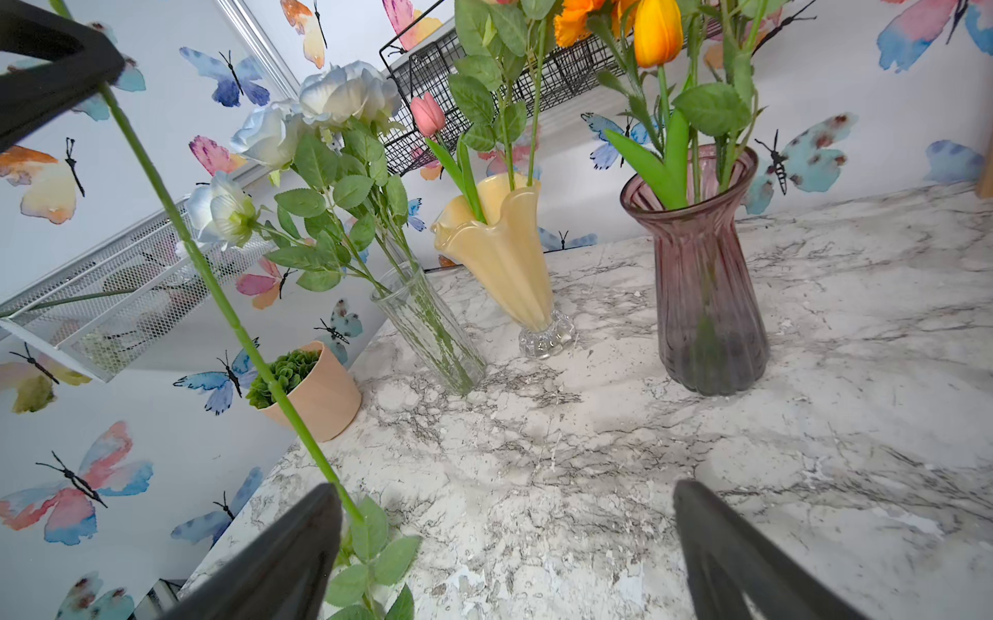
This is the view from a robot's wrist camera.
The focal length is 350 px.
Suppose a toss meant for the purple vase near [711, 330] hit the yellow vase near [498, 248] instead. Did it go wide to the left or right of the target, as seen by the camera?
a. left
b. right

a. left

Which direction, left or right as seen by the camera, moves the yellow vase near [498, 248] horizontally farther from the purple vase near [711, 330]?
a. left
b. right

a. left

